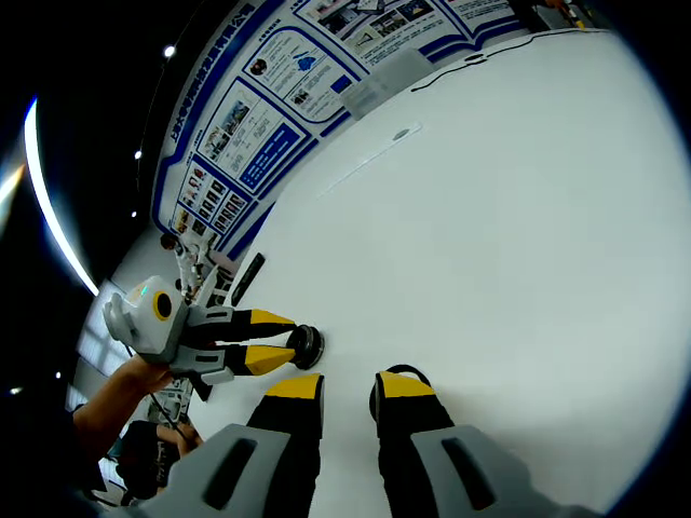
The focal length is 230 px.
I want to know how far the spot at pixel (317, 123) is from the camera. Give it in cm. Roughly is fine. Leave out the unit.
183
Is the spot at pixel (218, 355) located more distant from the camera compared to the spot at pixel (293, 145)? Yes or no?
No
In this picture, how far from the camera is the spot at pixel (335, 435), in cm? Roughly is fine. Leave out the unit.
14
